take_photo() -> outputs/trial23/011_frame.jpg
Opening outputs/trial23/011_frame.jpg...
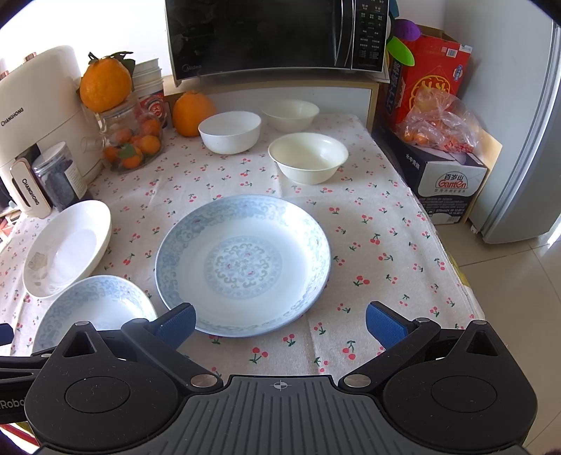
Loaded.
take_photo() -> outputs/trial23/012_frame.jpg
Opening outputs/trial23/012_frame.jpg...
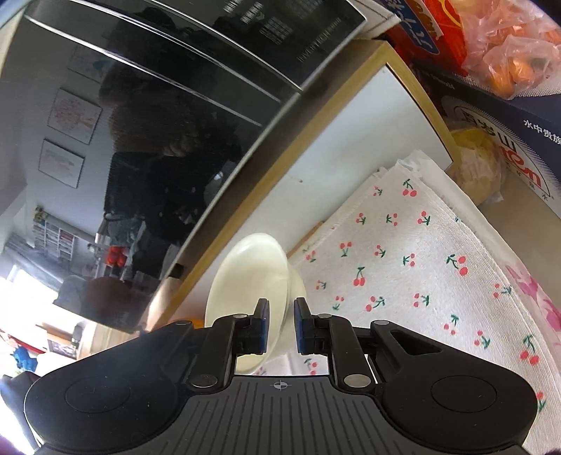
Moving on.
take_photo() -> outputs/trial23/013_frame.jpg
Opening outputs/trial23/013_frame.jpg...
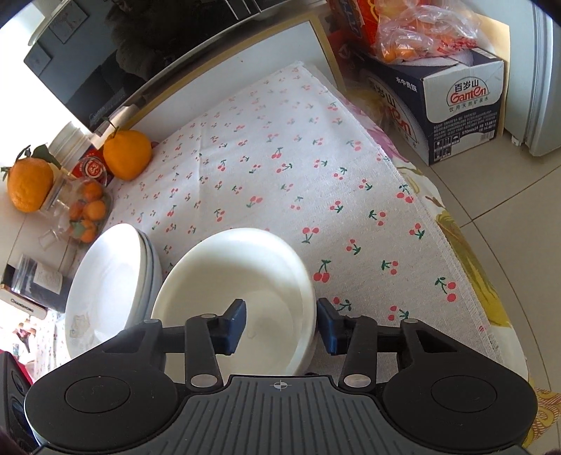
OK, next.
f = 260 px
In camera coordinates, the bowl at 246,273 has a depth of 16.2 cm.
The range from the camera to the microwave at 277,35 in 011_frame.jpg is 39.5 cm.
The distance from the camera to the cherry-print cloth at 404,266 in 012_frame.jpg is 18.5 cm.
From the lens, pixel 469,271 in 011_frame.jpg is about 62.5 cm away.
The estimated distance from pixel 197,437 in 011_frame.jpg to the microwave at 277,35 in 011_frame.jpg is 56.7 cm.
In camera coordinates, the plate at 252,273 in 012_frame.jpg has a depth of 18.9 cm.
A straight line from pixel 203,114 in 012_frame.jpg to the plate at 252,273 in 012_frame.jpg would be 12.0 cm long.
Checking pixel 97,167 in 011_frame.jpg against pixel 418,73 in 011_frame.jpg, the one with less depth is pixel 97,167 in 011_frame.jpg.
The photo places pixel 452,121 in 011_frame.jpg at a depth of 50.6 cm.
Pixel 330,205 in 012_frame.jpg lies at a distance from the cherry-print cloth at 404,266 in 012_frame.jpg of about 11.8 cm.
